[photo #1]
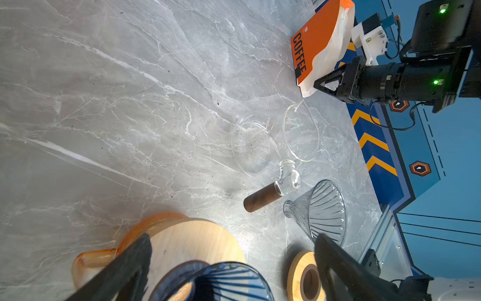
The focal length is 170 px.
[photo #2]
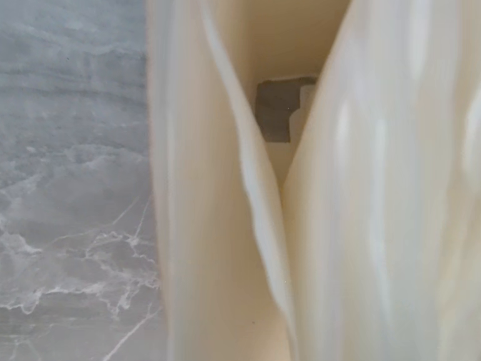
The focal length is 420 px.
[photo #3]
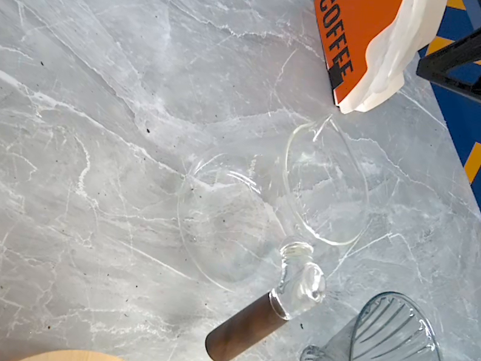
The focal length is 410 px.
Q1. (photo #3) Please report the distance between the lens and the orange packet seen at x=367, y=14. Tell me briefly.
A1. Looks like 45.5cm.

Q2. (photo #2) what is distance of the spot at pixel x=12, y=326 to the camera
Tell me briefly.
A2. Estimated at 15.9cm.

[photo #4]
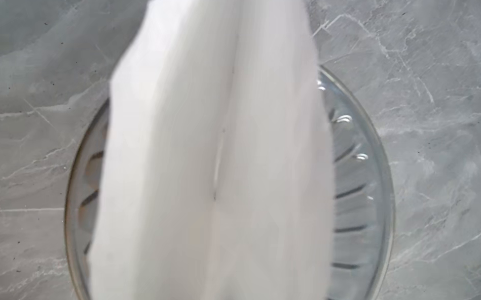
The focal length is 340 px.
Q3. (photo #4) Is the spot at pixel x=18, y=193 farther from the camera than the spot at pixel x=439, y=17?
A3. No.

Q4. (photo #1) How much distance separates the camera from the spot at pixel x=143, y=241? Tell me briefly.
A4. About 8.5cm.

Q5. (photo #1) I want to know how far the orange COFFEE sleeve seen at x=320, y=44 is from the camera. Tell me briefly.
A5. Somewhere near 36.9cm.

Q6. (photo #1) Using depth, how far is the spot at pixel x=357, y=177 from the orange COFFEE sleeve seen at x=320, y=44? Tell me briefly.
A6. I get 38.6cm.

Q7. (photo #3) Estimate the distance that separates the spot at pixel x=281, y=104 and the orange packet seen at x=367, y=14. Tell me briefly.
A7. The distance is about 12.1cm.

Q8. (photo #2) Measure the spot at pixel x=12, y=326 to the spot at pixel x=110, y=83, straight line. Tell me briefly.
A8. Approximately 9.7cm.

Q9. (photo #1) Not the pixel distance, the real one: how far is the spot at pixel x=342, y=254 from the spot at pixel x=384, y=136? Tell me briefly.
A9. About 66.8cm apart.

